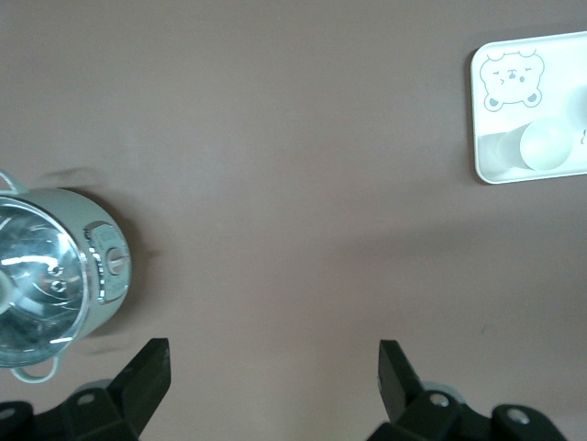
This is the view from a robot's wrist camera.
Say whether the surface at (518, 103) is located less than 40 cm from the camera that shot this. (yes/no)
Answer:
No.
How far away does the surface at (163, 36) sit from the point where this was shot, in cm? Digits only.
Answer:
56.3
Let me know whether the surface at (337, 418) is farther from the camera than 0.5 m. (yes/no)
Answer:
Yes.
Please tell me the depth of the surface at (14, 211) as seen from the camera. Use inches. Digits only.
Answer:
19.7
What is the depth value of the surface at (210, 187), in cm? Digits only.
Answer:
59.6
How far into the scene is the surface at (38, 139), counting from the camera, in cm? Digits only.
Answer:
58.5
